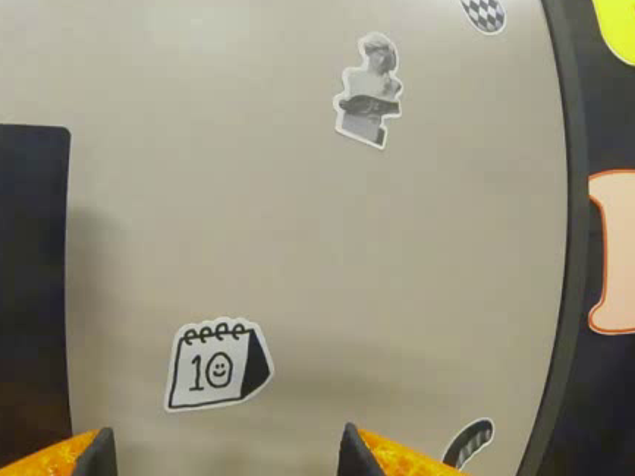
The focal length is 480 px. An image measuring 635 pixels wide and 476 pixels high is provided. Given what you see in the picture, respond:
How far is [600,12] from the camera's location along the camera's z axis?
667 mm

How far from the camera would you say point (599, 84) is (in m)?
0.660

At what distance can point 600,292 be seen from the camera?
0.645m

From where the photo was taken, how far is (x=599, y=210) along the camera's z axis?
25.64 inches

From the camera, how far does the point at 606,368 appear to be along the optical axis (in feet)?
2.100

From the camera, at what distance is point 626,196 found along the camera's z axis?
646 mm

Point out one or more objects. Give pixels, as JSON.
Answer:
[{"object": "dark vertical handle strip", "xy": [16, 289]}, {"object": "shoe cabinet door", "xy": [285, 216]}]

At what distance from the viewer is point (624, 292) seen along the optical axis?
0.641 m
